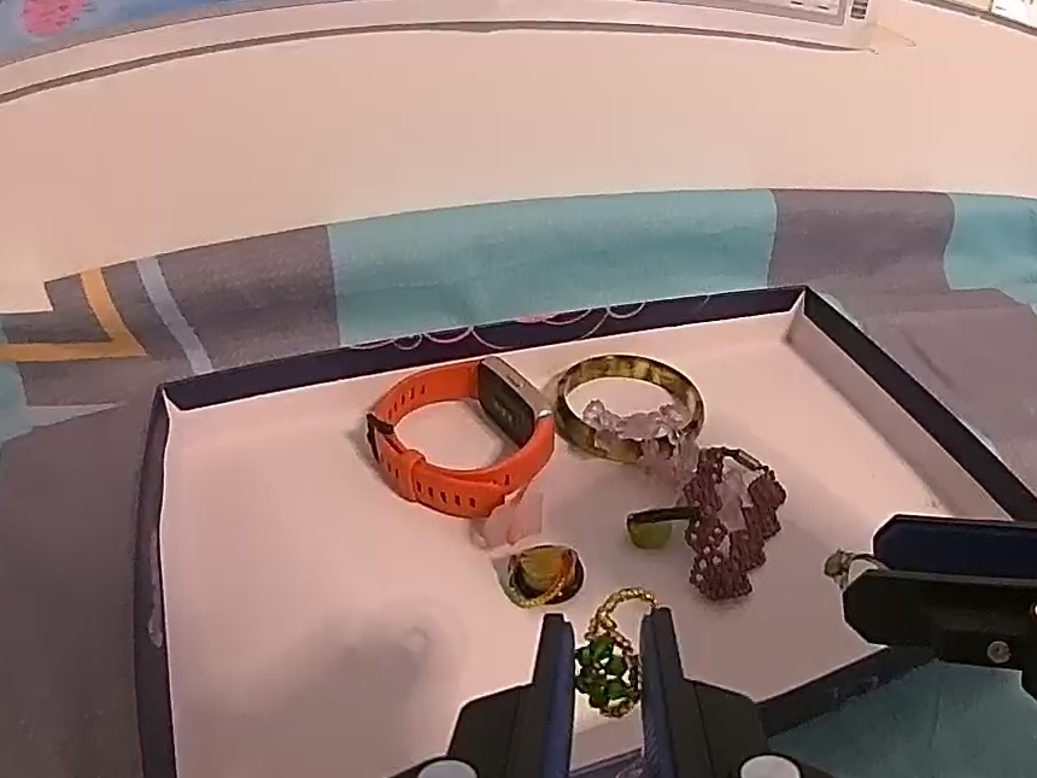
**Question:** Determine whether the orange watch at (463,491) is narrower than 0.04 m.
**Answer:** No

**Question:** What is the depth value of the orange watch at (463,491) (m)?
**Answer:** 0.244 m

